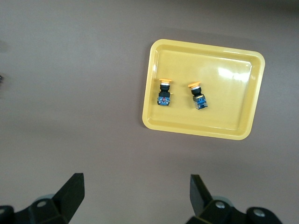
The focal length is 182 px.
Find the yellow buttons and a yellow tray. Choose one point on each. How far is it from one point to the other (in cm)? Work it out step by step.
Yellow buttons: at (164, 93), depth ≈ 53.1 cm
Yellow tray: at (234, 107), depth ≈ 56.2 cm
Offset in the image plane ≈ 22.5 cm
Depth offset = 56.2 − 53.1 = 3.1 cm
Straight-line distance = √(offset in the image plane² + depth offset²) = √(22.5² + 3.1²) = 22.7 cm
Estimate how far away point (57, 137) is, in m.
0.58
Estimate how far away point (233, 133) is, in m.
0.56
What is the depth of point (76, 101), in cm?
56.4
